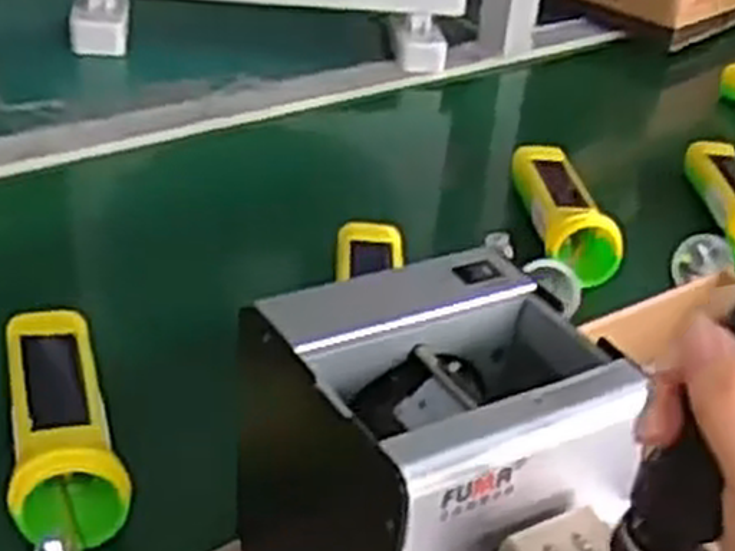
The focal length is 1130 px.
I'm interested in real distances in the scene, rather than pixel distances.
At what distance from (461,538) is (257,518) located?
130 millimetres

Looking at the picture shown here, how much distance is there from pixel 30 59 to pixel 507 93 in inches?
17.32

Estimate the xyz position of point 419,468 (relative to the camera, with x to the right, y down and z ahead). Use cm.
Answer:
(1.9, 6.9, 39.6)

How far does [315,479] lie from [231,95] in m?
0.582

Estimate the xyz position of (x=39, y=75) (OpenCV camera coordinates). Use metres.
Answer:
(-0.271, -0.163, 1.021)

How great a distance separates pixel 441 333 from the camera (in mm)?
481

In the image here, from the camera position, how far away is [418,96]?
3.632ft

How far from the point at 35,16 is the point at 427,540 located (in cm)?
75.3

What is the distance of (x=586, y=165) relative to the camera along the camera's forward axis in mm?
1231

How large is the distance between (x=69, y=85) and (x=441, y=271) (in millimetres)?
623

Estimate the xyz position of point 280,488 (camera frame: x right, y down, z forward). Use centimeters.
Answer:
(-3.7, 9.2, 48.4)

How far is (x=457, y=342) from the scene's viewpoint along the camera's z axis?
48.9 centimetres

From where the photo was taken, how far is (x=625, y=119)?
120.6 cm

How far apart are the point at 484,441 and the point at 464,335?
8.6cm

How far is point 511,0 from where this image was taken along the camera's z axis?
3.630ft

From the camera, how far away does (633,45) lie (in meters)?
1.192

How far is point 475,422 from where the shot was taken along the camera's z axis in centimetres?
41.8

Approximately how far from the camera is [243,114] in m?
0.966
